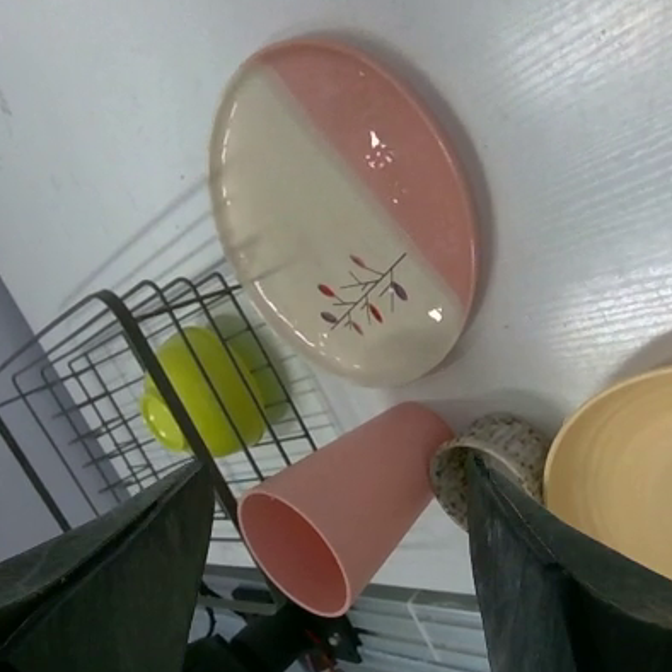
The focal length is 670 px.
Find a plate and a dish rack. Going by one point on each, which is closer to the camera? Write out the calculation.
Plate: at (341, 205), depth: about 39.4 cm
Dish rack: at (62, 398), depth: about 87.7 cm
Depths: 39.4 < 87.7
Answer: plate
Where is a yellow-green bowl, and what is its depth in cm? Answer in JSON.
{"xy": [217, 359], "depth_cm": 50.7}
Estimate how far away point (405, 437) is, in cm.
41.3
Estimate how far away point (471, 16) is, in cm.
29.6
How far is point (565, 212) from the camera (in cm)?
31.4
